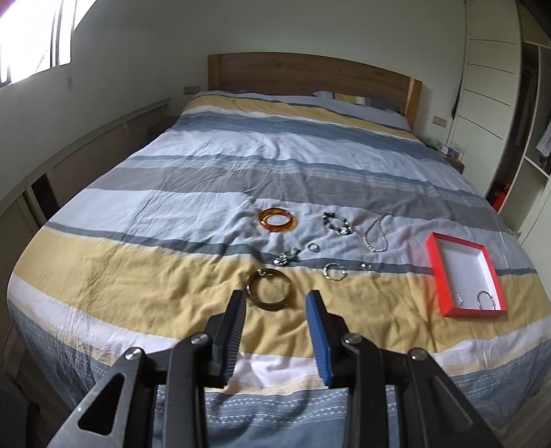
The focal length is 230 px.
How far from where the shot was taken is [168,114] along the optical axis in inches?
74.39

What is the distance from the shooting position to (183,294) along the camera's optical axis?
0.338 meters

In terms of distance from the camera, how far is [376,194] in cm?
62.6

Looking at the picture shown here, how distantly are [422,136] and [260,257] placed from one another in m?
2.202

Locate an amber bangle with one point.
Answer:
(278,220)

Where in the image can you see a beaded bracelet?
(338,223)

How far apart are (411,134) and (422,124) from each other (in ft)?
2.011

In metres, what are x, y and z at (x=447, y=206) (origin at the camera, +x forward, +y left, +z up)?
(0.599, -0.581, 0.068)

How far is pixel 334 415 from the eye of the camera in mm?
185

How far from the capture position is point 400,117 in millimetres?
1450

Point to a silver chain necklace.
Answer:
[377,238]

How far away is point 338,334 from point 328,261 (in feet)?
1.114

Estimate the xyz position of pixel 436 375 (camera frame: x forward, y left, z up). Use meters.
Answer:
(0.049, -0.056, -0.051)

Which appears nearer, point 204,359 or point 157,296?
point 204,359

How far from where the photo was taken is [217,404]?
0.207m

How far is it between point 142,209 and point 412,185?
2.802 feet

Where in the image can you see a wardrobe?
(518,119)

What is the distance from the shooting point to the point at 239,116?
1.258 m

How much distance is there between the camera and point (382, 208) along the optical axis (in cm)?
57.1

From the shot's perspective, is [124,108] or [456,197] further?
[124,108]

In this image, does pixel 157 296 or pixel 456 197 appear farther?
pixel 456 197

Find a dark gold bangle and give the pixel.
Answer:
(269, 289)
